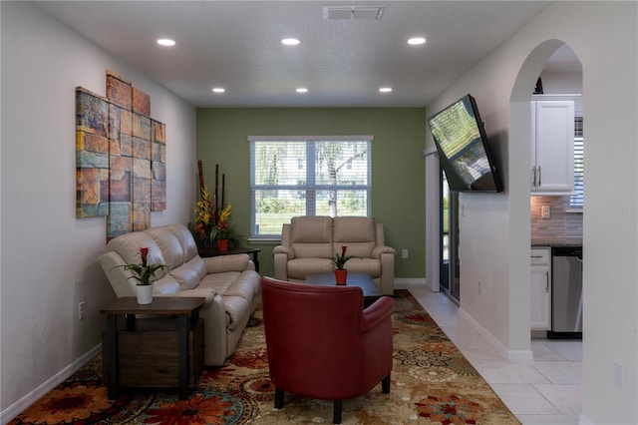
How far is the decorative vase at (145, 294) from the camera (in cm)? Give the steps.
Opposite edges: (144, 284), (144, 304)
True size ≈ 12.7 cm
Size in pixels = 304 - 284 = 20 px
Focal length ≈ 490 px
Depth = focal length · true size / size in pixels = 490 · 12.7 / 20 = 311.1 cm
